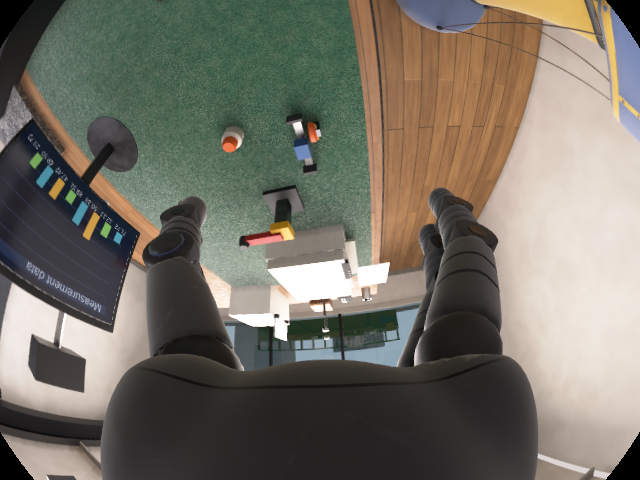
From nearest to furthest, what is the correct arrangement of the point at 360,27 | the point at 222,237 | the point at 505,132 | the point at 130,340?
the point at 360,27
the point at 222,237
the point at 505,132
the point at 130,340

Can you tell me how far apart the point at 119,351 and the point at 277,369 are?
13.987 ft

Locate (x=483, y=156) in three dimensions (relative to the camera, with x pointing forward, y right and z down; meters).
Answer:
(1.664, 1.577, -0.805)

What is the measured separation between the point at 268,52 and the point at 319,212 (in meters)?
0.79

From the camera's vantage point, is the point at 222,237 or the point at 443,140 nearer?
the point at 222,237

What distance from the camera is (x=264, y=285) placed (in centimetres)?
193.6

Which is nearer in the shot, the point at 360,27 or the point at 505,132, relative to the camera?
the point at 360,27

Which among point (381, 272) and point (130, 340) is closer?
point (381, 272)

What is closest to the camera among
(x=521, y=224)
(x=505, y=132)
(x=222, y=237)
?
(x=222, y=237)

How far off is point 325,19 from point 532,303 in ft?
8.79

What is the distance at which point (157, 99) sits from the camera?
21.23 inches

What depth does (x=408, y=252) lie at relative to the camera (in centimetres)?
318.3

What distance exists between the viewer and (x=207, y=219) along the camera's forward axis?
1.13 meters

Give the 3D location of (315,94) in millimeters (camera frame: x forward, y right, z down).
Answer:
(629, -15, -475)

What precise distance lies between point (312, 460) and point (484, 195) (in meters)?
2.93

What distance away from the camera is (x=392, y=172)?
188.7 cm

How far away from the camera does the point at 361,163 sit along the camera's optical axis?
0.89 m

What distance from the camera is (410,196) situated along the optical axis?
215.9 centimetres

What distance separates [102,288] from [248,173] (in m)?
0.78

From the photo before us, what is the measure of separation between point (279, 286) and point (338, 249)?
1.03 m

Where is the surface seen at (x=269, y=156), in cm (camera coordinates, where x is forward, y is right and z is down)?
(83.5, -20.0, -33.1)

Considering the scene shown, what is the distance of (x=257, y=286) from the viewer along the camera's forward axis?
1.94 metres

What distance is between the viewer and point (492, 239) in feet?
0.26
